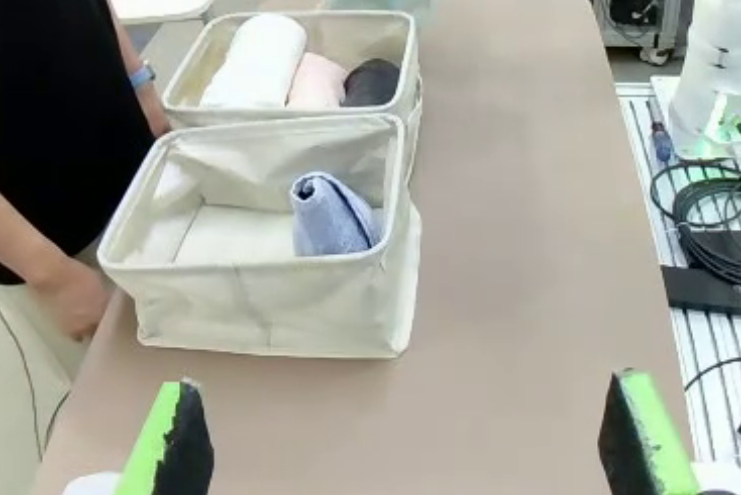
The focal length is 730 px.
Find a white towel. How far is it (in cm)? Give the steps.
Pixel: (253, 79)
Edge pixels: (226, 55), (291, 78)
Apparent span = sqrt((291 - 226)^2 + (78 - 55)^2) = 69 px
Actual span ≈ 8.5 cm
Distance = focal length * actual span / apparent span = 730 * 8.5 / 69 = 89.9 cm
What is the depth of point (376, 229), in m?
0.68
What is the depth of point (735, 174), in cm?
105.4
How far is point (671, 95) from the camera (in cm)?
120.0
